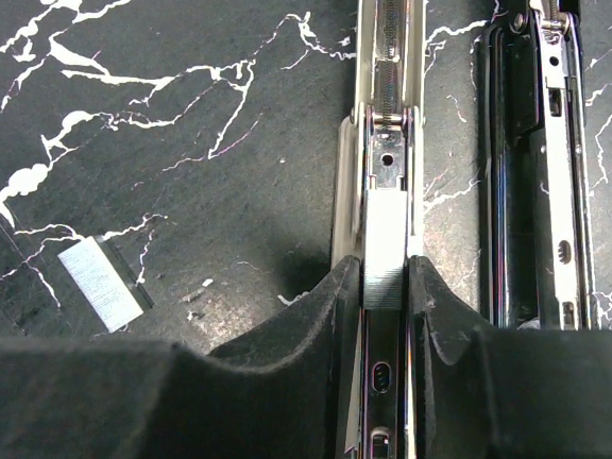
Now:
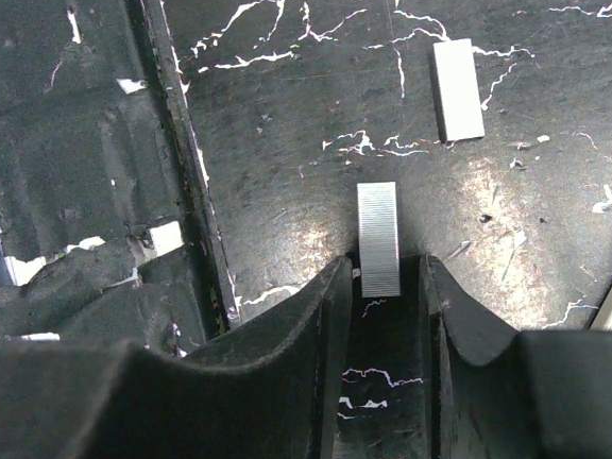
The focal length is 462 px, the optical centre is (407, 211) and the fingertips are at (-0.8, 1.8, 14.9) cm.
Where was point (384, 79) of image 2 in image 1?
[32, 298]
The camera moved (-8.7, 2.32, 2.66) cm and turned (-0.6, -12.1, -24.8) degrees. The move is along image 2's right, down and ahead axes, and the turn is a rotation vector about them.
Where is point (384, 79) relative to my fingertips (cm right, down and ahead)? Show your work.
In image 1: (32, 298)
Lens distortion: small
Without the rotation = (32, 298) rotated by (0.6, 12.1, 24.8) degrees = (169, 158)
Disparity in x = 169 - 384 = -215 px
Pixels from centre = 169 - 407 = -238 px
Depth = (focal length · move right - pixels from centre · move ahead) / disparity = (462 · (-8.7) - (-238) · 2.66) / (-215) = (-4019.4 - (-633.08)) / (-215) = -3386.32 / (-215) = 15.8 cm
Right of the camera = (x - centre x) · depth / focal length = (384 - 407) · 15.8 / 462 = -0.8 cm
Down from the camera = (y - centre y) · depth / focal length = (79 - 211) · 15.8 / 462 = -4.5 cm
Offset = (right, down, depth) - fingertips = (-0.8, -4.5, 15.8) - (-0.8, 1.8, 14.9) = (0.0, -6.3, 0.9) cm
If I closed now, would that point be between the fingertips? no
